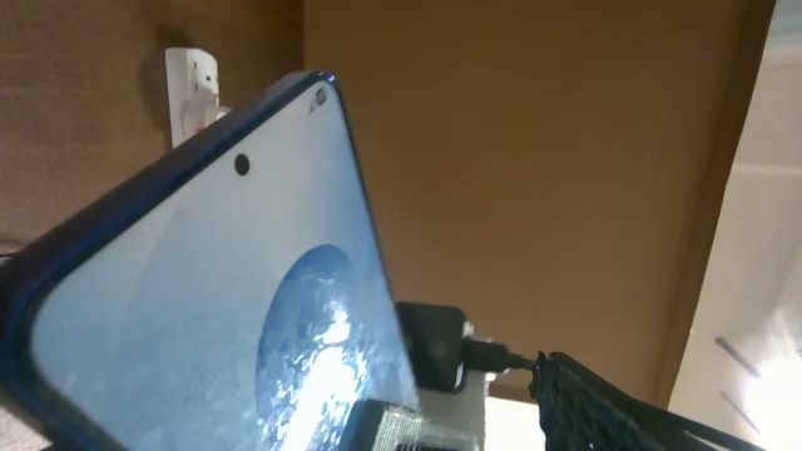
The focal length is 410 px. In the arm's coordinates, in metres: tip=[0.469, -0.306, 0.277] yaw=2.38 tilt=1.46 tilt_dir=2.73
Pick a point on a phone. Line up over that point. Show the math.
Phone: at (202, 333)
Where the gripper would land: (337, 366)
Offset right in the picture ~ -0.037 m
Offset up in the picture ~ 0.021 m
Picture right, in the arm's axes = (cos(yaw), sin(yaw)) = (cos(2.38), sin(2.38)) = (-0.724, 0.690)
Picture up, in the arm's axes = (-sin(yaw), cos(yaw)) = (-0.690, -0.724)
Move = offset right * picture right + offset up * picture up = -0.037 * (-0.724, 0.690) + 0.021 * (-0.690, -0.724) = (0.012, -0.041) m
Target = tip + move = (0.469, -0.306) + (0.012, -0.041) = (0.481, -0.347) m
Length of the move = sqrt(0.012**2 + (-0.041)**2) = 0.043 m
Already lined up (within 0.02 m)? 0.043 >= 0.02, so no
